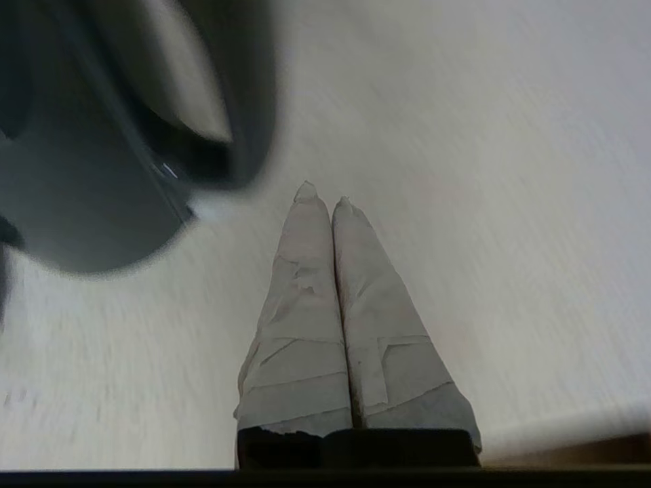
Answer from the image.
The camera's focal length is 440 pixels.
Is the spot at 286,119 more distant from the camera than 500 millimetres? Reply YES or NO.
NO
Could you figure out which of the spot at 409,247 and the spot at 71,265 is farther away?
the spot at 409,247
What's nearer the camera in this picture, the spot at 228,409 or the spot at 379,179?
the spot at 228,409
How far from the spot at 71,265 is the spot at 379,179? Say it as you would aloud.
one hundred ninety-nine millimetres
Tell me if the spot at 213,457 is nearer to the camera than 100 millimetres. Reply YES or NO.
NO
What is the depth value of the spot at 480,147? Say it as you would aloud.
three hundred eighteen millimetres
